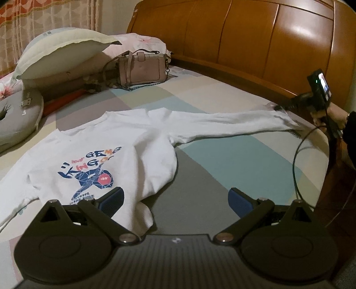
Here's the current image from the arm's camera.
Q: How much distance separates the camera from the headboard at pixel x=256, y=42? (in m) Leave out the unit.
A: 0.556
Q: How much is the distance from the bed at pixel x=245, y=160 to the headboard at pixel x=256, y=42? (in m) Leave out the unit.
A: 0.578
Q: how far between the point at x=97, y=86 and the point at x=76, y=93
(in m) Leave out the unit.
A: 0.111
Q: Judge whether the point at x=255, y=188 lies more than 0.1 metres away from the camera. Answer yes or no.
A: Yes.
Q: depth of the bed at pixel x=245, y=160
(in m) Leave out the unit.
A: 0.338
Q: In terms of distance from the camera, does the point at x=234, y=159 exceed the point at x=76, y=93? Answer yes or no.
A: No.
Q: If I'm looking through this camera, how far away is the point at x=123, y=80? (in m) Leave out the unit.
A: 0.642
